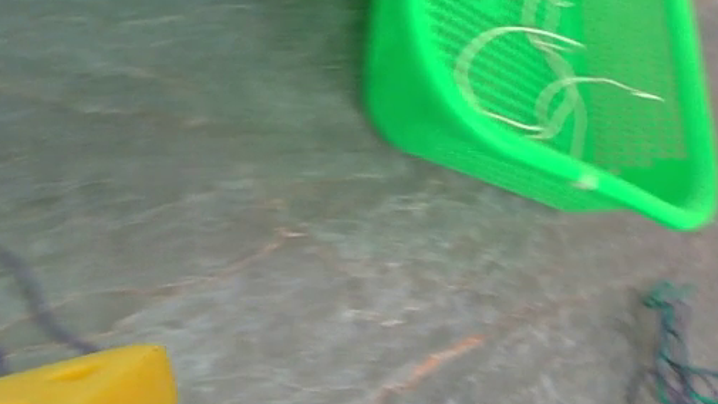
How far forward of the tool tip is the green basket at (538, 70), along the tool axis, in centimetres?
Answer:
37
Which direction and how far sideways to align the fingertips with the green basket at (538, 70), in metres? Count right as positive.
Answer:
0.07
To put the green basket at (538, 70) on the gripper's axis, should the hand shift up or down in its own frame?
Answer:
down
